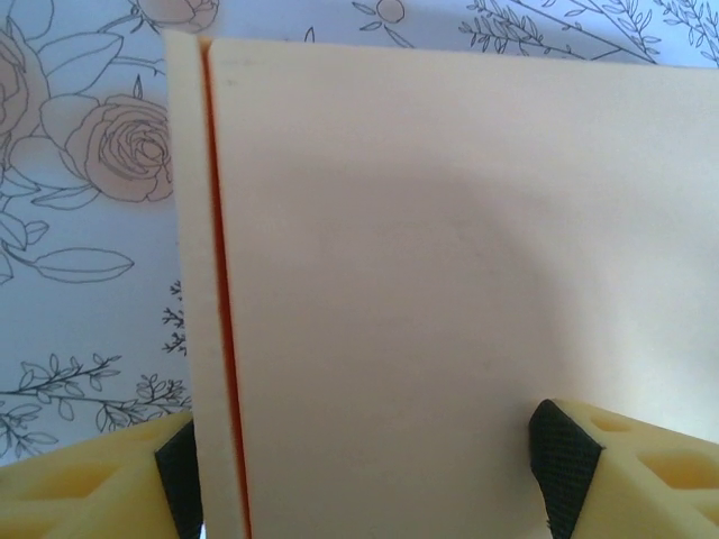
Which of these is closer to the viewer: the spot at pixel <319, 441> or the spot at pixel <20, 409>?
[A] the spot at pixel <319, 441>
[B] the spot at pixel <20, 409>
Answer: A
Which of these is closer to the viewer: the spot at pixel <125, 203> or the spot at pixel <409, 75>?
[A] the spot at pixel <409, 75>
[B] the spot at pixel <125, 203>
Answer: A
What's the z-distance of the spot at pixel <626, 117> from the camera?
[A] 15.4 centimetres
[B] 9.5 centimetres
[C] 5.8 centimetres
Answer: B
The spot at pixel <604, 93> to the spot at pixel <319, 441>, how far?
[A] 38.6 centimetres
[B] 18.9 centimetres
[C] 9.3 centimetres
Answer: C
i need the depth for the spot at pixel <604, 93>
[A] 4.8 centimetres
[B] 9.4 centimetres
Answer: B
